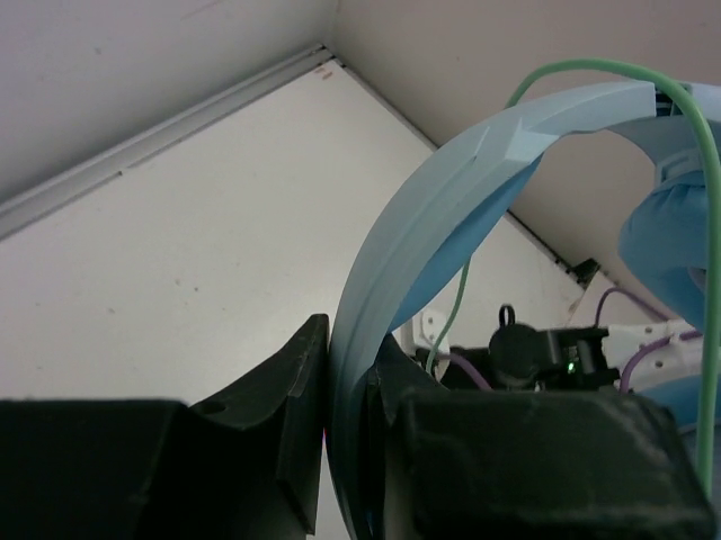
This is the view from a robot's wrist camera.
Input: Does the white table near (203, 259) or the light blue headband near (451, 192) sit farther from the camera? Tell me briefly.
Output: It would be the white table.
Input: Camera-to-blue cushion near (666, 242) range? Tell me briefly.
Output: Roughly 15 cm.
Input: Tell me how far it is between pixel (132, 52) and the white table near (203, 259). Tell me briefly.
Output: Best guess: 30 cm.
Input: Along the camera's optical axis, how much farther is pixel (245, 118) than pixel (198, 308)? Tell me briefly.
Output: 16 cm behind.
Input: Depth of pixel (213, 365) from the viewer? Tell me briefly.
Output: Roughly 58 cm from the viewpoint.
